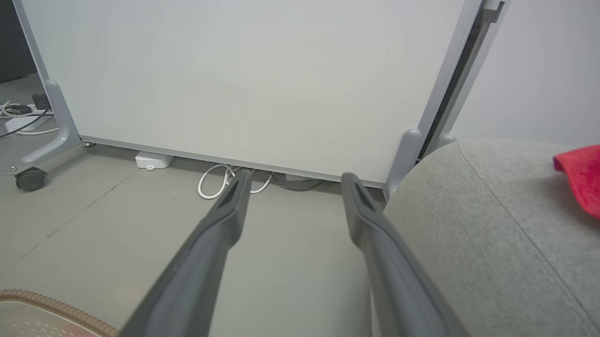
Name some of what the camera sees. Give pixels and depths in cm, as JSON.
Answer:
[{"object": "rounded grey seat", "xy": [468, 225], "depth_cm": 17.6}, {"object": "whiteboard", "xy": [234, 79], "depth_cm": 52.3}]

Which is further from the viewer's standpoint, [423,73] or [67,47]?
[67,47]

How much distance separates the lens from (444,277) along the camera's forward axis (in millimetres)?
171

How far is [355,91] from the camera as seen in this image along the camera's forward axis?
501mm

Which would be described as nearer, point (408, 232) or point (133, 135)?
point (408, 232)

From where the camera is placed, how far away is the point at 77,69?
0.561 metres

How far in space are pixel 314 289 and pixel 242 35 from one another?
531 mm

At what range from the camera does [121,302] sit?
0.383 metres

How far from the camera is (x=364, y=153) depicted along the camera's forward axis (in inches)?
22.86

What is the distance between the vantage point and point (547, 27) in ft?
1.256

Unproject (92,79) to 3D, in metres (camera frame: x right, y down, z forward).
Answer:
(-0.533, -0.229, 0.571)

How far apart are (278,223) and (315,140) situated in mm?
227

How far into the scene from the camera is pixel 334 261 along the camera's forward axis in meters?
0.497

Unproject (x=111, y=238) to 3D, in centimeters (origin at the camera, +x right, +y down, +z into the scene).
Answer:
(-40.4, 15.4, 48.5)

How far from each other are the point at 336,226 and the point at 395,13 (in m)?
0.473

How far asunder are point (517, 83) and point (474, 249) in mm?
480

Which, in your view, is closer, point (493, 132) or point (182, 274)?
point (182, 274)

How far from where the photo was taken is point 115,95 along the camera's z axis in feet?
1.930
